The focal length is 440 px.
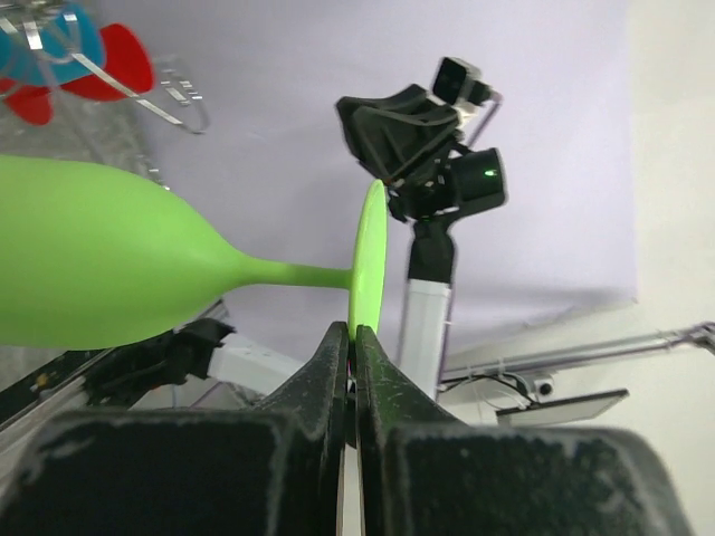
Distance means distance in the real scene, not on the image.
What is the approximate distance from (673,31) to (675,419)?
79.1 cm

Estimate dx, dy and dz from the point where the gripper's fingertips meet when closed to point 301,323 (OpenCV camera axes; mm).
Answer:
(-118, 92, 777)

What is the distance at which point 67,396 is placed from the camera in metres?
0.54

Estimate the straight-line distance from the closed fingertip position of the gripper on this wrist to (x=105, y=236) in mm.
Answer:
94

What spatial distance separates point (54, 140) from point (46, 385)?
33.4cm

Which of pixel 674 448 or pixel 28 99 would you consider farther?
pixel 674 448

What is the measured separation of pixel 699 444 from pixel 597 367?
400 millimetres

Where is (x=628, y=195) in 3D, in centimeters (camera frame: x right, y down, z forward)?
(50.3, -13.9, 80.0)

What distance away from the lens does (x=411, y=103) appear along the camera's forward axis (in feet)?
1.44

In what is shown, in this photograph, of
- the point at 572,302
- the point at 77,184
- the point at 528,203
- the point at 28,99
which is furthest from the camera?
the point at 572,302

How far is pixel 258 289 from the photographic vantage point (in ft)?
3.01

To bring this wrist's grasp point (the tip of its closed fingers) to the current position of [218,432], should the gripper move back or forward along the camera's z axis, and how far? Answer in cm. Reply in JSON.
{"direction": "back", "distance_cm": 11.6}

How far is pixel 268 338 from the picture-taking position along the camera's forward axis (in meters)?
0.95

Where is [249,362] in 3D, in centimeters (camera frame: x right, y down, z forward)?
(-14.6, 12.5, 59.8)

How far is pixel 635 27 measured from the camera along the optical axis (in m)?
0.71

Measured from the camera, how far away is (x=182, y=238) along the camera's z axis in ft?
0.54

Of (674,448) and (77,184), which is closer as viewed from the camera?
(77,184)

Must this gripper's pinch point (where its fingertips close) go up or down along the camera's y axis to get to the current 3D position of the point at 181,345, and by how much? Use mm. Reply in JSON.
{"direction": "down", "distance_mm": 84}

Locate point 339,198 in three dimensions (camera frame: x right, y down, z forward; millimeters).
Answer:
(-33, -138, 826)

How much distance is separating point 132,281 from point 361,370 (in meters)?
0.10

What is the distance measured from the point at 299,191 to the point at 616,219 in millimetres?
600

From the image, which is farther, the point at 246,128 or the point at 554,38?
the point at 246,128

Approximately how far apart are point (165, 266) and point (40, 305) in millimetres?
41

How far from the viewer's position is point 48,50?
43.9cm

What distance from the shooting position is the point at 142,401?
0.64 metres

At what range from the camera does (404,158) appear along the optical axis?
0.43 meters

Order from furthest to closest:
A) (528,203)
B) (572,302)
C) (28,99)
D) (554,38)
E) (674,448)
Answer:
1. (674,448)
2. (572,302)
3. (528,203)
4. (554,38)
5. (28,99)
